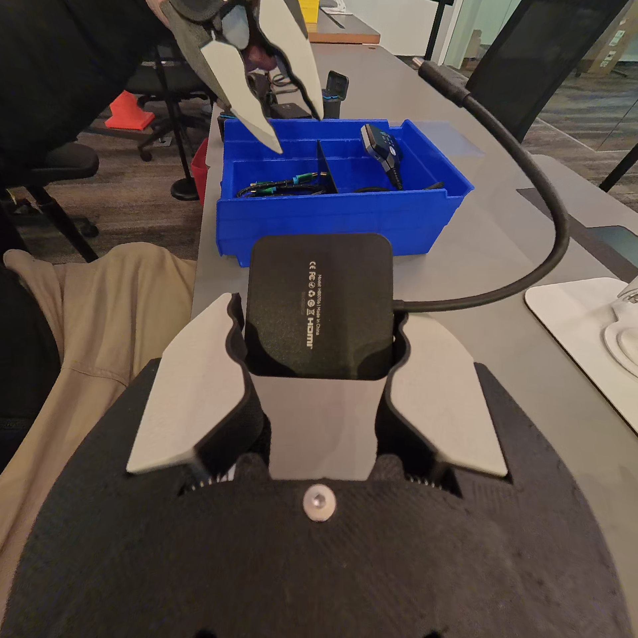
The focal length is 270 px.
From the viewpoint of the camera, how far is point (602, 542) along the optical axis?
48 mm

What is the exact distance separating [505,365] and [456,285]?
116 millimetres

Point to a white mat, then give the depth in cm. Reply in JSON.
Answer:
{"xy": [586, 328], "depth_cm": 31.5}

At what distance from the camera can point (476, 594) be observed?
0.040m

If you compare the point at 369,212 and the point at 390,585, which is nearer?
the point at 390,585

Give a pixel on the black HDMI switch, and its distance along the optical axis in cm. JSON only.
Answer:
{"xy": [320, 303], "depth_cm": 10.7}

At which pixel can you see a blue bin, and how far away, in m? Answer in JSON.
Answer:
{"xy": [345, 214], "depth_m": 0.301}

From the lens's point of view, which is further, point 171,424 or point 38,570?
point 171,424

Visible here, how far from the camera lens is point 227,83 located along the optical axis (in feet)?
0.750

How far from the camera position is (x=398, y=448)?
71mm

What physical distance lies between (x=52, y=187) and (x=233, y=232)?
2191 millimetres

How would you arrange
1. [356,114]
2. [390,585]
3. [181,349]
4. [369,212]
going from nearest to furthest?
[390,585] → [181,349] → [369,212] → [356,114]

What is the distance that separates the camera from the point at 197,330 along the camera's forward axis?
0.099m

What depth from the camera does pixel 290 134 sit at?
1.340ft

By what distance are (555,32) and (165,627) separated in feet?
4.834

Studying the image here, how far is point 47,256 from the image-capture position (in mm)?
1309

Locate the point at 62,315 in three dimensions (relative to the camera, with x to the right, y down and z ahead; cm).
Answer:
(-27.8, -0.4, 29.0)

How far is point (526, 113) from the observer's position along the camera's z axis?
892 millimetres

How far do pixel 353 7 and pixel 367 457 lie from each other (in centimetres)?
506.4

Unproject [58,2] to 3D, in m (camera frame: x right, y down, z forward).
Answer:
(-0.222, -0.269, 0.228)

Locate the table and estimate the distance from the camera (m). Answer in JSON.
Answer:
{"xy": [483, 262], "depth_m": 0.384}
